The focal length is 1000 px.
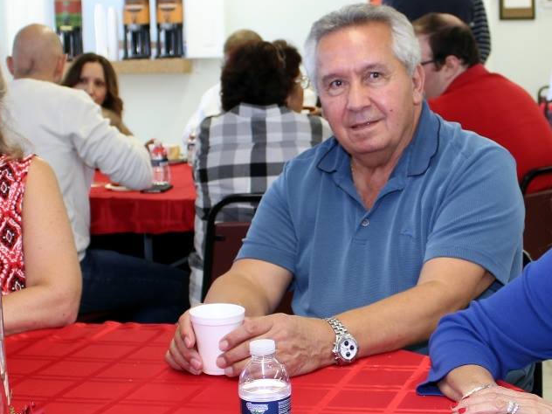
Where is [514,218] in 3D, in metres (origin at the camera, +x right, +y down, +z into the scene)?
(0.52, 0.03, 2.15)

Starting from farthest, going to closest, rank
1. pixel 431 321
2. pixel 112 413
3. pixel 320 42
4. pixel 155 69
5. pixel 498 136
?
pixel 155 69 → pixel 498 136 → pixel 320 42 → pixel 431 321 → pixel 112 413

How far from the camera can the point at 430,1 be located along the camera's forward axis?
5338 millimetres

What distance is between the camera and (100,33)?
32.2 feet

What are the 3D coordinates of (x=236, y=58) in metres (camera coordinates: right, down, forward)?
(-0.14, -0.54, 3.63)

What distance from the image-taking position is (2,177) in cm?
240

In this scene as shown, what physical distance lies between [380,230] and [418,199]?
0.11 meters

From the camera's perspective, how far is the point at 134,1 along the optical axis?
32.1 ft

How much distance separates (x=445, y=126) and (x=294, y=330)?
0.79 m

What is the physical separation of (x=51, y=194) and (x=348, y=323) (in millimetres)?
903

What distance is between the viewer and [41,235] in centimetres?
235

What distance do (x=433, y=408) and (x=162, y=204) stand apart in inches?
105

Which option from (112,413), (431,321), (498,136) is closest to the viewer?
(112,413)

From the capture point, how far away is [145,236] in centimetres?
426

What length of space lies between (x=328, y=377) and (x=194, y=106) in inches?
348

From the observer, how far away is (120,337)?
80.1 inches

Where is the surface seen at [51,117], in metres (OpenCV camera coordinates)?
(-0.85, -0.34, 3.88)

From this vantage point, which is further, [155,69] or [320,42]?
[155,69]

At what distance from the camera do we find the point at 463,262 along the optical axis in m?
2.05

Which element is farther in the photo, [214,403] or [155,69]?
[155,69]

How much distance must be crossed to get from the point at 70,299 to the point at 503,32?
886 centimetres

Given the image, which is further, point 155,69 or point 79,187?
point 155,69

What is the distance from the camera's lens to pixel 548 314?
1.76 metres
